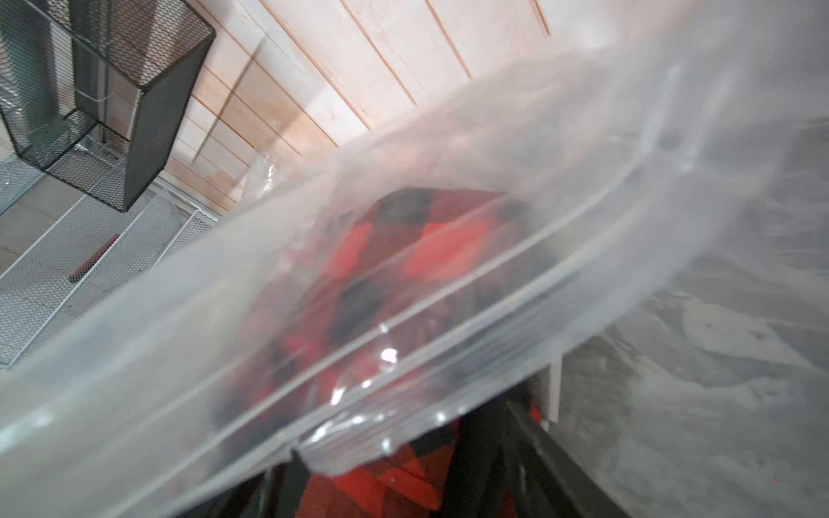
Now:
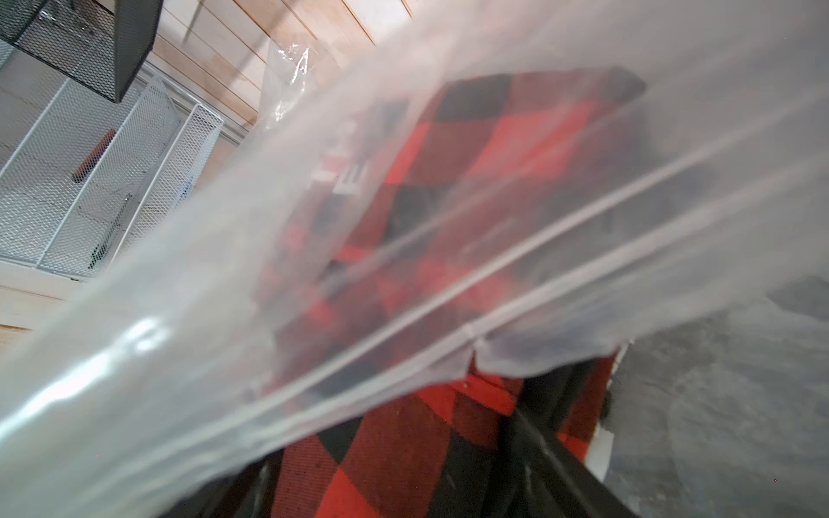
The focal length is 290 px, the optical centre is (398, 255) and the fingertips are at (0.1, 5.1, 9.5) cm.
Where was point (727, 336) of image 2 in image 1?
[632, 406]
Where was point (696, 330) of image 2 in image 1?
[609, 404]
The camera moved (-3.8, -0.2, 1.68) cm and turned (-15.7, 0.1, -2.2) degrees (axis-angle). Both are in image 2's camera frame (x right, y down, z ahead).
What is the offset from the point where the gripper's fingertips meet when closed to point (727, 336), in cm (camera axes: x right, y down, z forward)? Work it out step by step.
In image 1: (632, 406)
Lens distortion: small
With the camera's turn undone = (632, 406) rotated by (15.7, -0.1, 2.2) degrees = (605, 323)
Parallax in x = 605 - 727 = -122 px
Pixels from centre = 605 - 398 = 207 px
Depth = (focal length * move right - pixels from centre * move ahead) / parallax = (290 * (-3.8) - 207 * 1.68) / (-122) = (-1102 - 347.76) / (-122) = -1449.76 / (-122) = 11.9 cm
Right of the camera: about 13.6 cm
Down from the camera: about 3.1 cm
From the fingertips = (right, down, depth) - fingertips = (13.6, 3.1, 11.9) - (0.1, 5.1, 9.5) = (13.5, -2.0, 2.4) cm
Between the fingers? no
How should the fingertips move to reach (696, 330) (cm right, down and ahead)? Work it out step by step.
In image 1: (609, 404)
Lens distortion: small
With the camera's turn undone = (609, 404) rotated by (15.7, -0.1, 2.2) degrees = (584, 321)
Parallax in x = 584 - 696 = -112 px
Pixels from centre = 584 - 398 = 186 px
Depth = (focal length * move right - pixels from centre * move ahead) / parallax = (290 * (-3.8) - 186 * 1.68) / (-112) = (-1102 - 312.48) / (-112) = -1414.48 / (-112) = 12.6 cm
Right of the camera: about 13.0 cm
Down from the camera: about 3.1 cm
From the fingertips = (right, down, depth) - fingertips = (13.0, 3.1, 12.6) - (0.1, 5.1, 9.5) = (12.9, -2.0, 3.1) cm
Between the fingers? no
